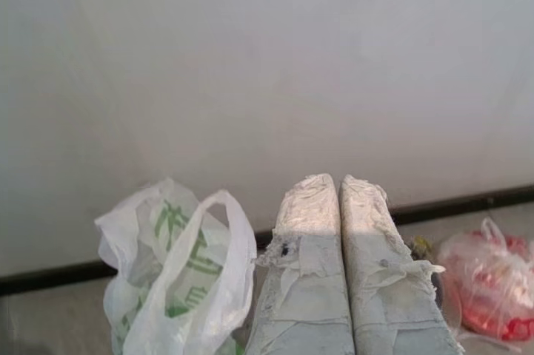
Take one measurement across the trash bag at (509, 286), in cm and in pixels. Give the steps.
Physical size ≈ 16.4 cm
Edges: (491, 337), (526, 240)
Apparent size = sqrt((526 - 491)^2 + (337 - 240)^2) = 103 px
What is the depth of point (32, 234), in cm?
73.3
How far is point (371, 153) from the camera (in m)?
0.733
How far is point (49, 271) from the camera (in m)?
0.817
